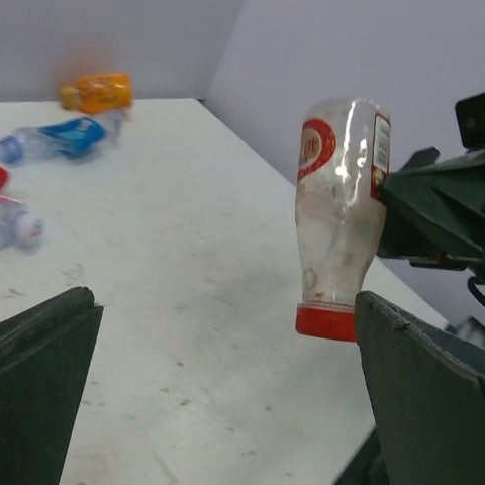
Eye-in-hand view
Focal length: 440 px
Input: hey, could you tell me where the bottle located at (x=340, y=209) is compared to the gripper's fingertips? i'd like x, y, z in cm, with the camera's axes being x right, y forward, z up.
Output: (6.3, 10.1, 3.9)
